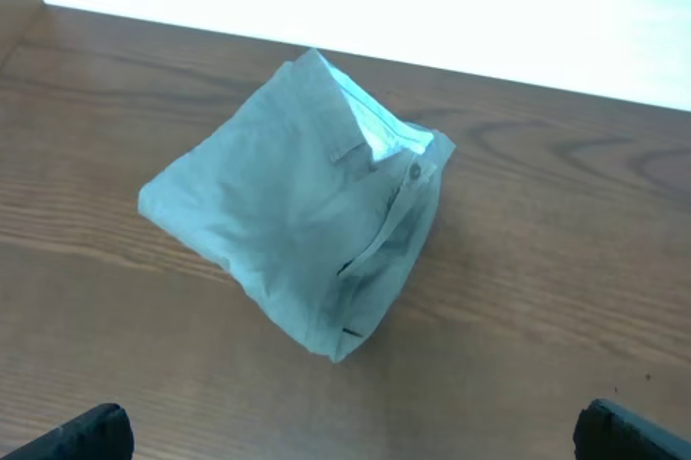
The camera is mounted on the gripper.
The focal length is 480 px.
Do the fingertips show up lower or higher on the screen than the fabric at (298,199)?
lower
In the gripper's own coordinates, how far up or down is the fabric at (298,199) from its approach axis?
9.4 centimeters down
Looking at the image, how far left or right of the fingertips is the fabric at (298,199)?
6.2 centimeters left
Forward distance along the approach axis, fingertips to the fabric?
41.5 centimeters
